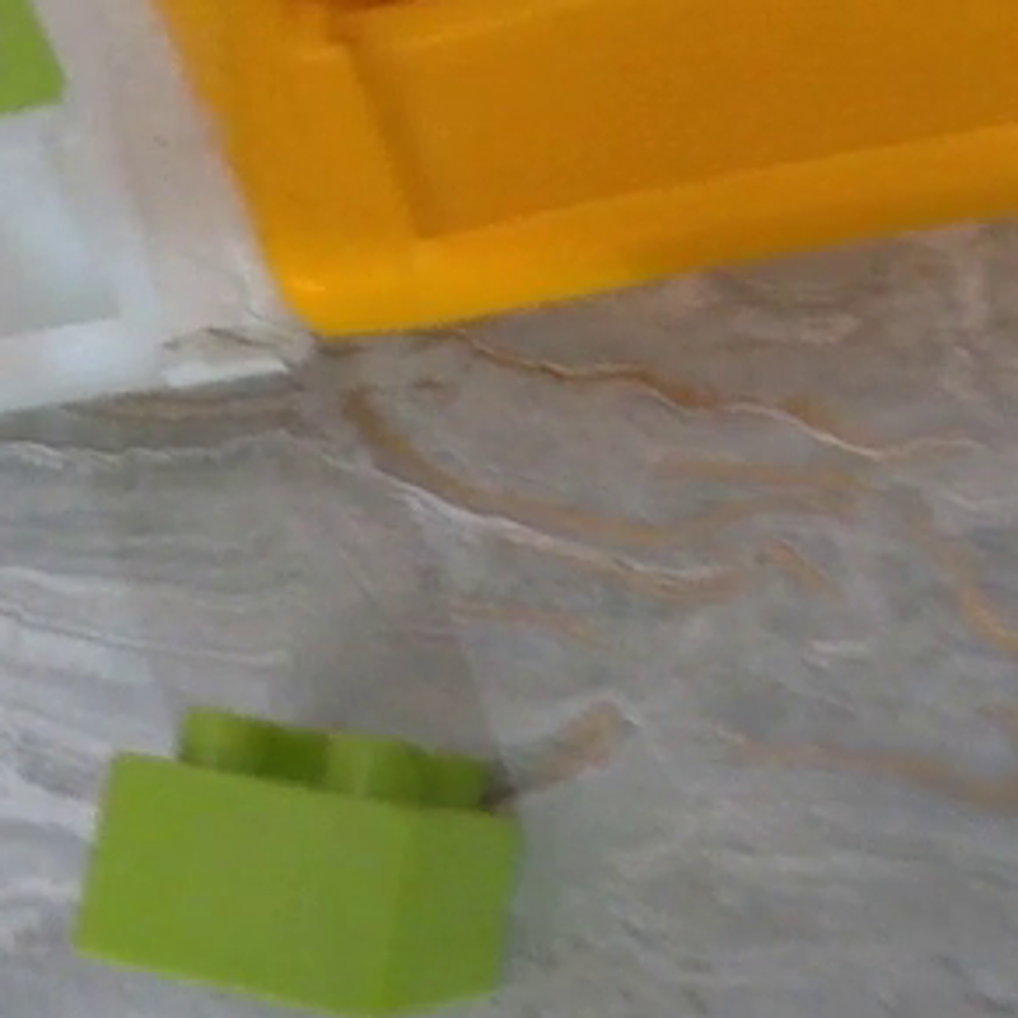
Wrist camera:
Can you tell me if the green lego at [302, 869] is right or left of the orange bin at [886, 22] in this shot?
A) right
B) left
B)
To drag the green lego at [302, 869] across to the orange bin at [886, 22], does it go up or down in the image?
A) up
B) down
A)
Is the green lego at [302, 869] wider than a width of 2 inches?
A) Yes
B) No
B)
